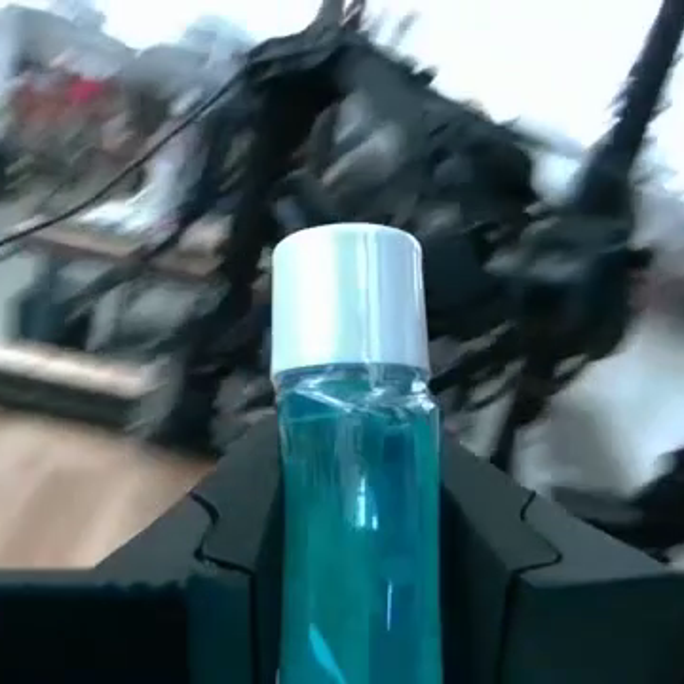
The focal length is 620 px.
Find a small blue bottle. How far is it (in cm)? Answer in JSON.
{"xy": [350, 348], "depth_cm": 8.7}
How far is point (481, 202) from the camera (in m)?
0.367
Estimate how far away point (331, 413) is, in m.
0.085
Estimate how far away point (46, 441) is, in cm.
64.2
